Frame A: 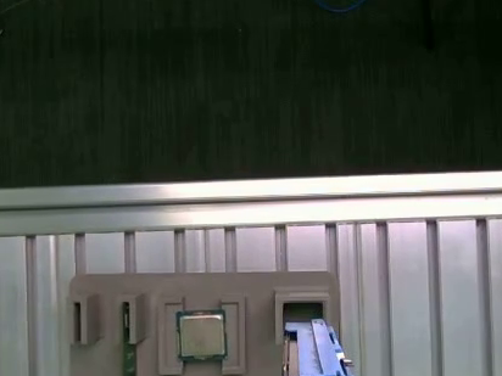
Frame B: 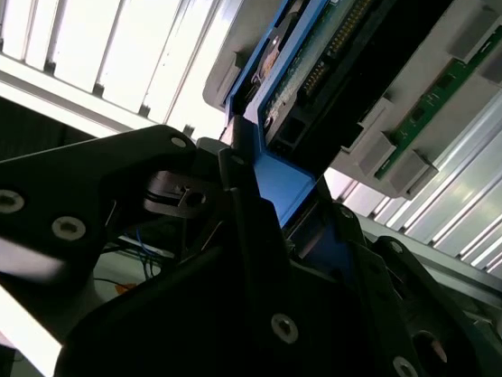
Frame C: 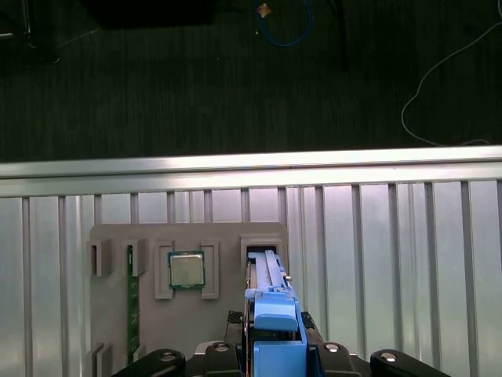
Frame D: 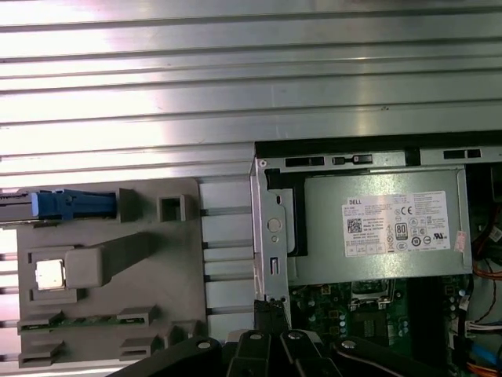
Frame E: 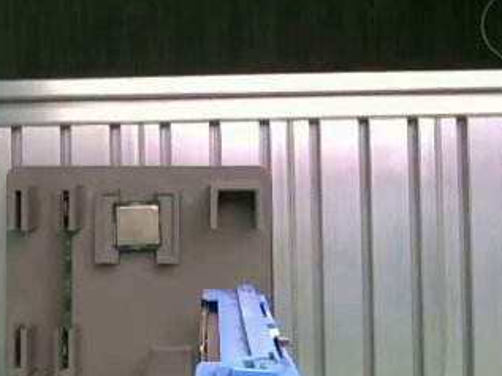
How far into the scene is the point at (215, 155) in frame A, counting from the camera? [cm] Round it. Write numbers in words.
one hundred twenty-two centimetres
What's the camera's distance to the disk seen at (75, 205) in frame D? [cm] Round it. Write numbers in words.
twenty-six centimetres
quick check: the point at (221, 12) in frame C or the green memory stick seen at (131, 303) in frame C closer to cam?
the green memory stick seen at (131, 303) in frame C
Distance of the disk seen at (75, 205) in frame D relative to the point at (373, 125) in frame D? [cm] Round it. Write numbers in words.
thirty-four centimetres
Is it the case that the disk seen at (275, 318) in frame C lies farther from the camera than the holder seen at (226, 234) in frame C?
no
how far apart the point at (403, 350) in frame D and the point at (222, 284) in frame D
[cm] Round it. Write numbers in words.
twenty-three centimetres
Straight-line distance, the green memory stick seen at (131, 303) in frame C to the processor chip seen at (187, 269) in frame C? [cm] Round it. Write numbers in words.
six centimetres
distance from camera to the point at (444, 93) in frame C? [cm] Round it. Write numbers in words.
one hundred eighteen centimetres
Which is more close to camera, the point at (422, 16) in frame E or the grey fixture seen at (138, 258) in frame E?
the grey fixture seen at (138, 258) in frame E
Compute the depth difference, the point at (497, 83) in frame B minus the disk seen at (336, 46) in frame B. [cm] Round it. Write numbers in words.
sixteen centimetres
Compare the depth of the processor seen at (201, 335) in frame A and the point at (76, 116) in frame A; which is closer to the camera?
the processor seen at (201, 335) in frame A
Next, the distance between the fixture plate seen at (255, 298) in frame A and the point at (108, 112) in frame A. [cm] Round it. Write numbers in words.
ninety-nine centimetres
